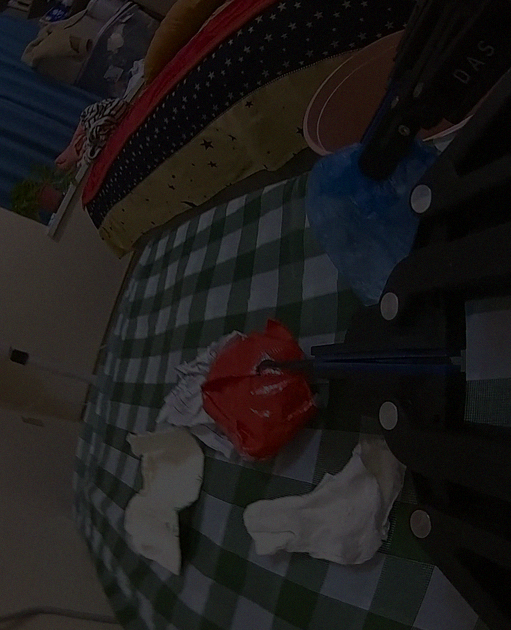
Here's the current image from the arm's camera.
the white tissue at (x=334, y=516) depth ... 0.139 metres
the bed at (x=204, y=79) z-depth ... 0.447 metres
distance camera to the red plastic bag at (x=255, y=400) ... 0.194 metres
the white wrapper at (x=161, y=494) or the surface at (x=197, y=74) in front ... the white wrapper at (x=161, y=494)
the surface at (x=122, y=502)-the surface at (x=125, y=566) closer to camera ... the surface at (x=125, y=566)
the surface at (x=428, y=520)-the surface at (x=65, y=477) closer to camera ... the surface at (x=428, y=520)
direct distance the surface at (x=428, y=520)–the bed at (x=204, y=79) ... 0.579 metres
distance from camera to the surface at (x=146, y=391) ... 0.377 metres
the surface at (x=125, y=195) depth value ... 0.848 metres
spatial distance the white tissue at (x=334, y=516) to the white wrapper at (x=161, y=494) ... 0.185 metres
